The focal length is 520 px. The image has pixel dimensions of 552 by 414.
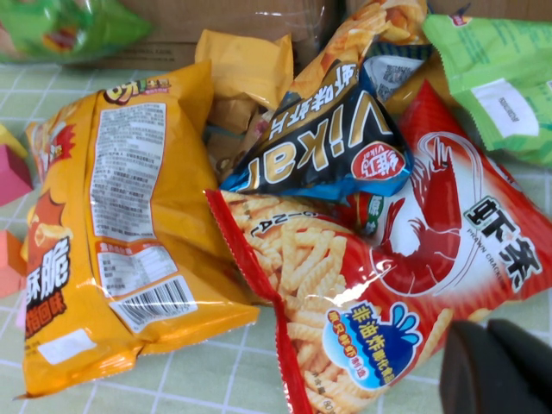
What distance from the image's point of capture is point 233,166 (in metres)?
0.43

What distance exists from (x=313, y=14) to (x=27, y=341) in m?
0.34

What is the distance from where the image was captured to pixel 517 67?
0.33 meters

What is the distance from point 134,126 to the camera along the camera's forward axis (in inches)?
14.24

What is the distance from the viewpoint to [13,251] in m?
0.43

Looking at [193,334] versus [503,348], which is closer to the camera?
[503,348]

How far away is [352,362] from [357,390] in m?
0.02

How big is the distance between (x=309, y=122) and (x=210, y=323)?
0.15 metres

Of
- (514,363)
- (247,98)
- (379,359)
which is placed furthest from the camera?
(247,98)

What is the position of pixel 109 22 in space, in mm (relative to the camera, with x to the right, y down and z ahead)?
(-142, -169, 456)

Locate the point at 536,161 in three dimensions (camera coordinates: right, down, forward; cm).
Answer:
(15.2, -3.3, 30.6)

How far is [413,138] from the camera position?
0.34 m

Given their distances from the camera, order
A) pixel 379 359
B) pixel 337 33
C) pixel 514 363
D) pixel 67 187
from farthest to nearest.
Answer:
pixel 337 33 > pixel 67 187 > pixel 379 359 > pixel 514 363

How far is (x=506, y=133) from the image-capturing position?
0.28 meters

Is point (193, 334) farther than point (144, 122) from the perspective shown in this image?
No

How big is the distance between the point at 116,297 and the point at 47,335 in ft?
0.19

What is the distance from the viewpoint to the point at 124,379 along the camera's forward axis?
1.229ft

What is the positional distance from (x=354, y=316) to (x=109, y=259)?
0.15 meters

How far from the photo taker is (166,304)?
304mm

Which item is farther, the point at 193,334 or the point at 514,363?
the point at 193,334

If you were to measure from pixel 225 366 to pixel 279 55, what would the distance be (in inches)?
10.34

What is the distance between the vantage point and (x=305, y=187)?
0.35m

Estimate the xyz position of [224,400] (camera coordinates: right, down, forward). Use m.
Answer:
(-0.033, 0.122, 0.353)
